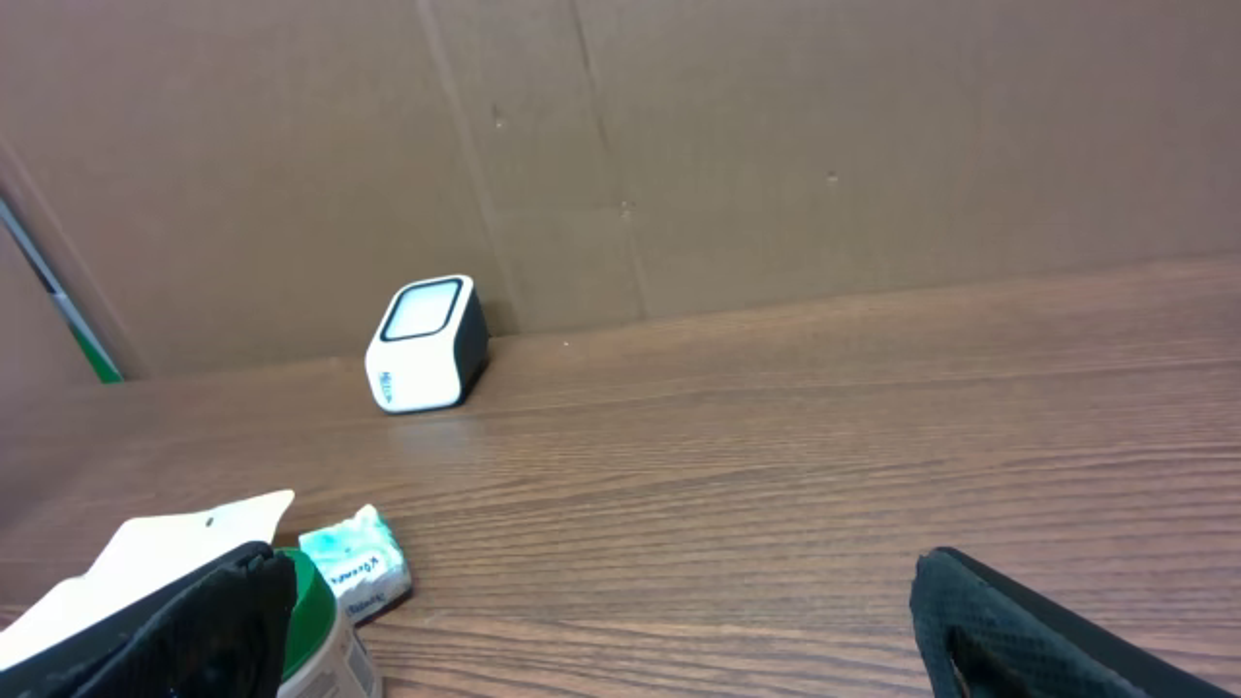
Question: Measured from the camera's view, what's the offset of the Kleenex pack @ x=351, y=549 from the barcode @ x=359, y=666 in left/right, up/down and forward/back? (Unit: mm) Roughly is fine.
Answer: left 40 / up 26 / forward 87

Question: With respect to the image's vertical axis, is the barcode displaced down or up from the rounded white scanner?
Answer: down

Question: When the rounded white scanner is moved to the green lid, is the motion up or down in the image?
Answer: down

